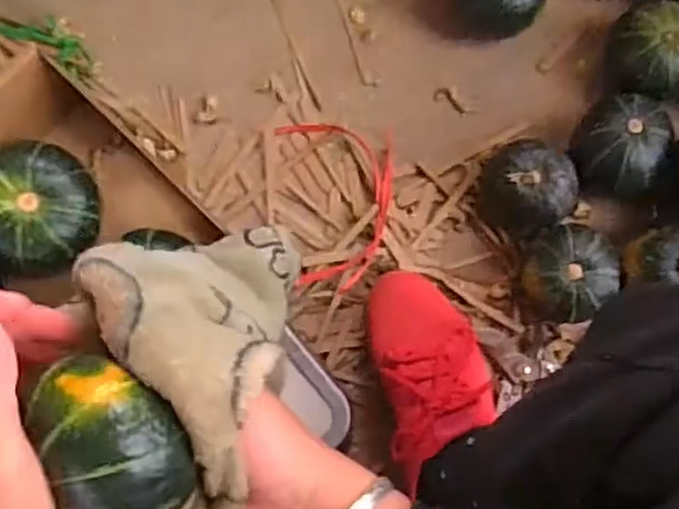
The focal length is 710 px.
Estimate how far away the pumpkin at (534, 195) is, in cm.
59.9
